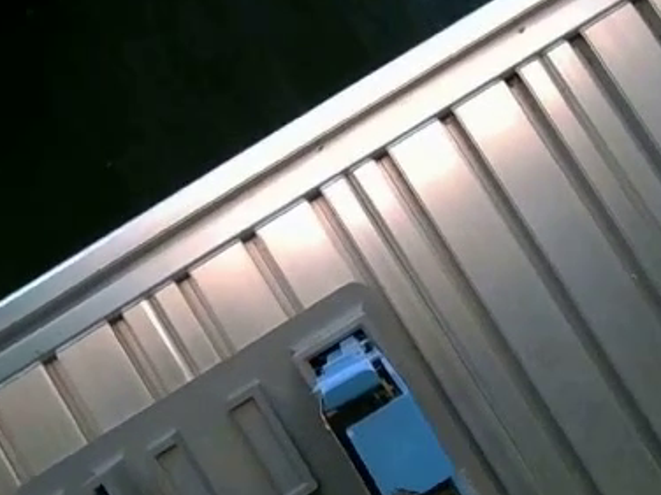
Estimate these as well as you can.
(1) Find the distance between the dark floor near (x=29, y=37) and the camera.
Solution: About 115.6cm from the camera.
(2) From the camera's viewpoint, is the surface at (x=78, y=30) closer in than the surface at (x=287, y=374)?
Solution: no
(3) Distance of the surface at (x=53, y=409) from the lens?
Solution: Around 34.9cm.
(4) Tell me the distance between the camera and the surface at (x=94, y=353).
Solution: Roughly 35.0cm.
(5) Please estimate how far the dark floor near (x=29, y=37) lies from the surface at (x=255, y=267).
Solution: Roughly 99.8cm in a straight line.
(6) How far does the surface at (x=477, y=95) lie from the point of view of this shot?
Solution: The surface at (x=477, y=95) sits about 35.9cm away.
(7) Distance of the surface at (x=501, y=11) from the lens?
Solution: It's roughly 35.8cm from the lens.
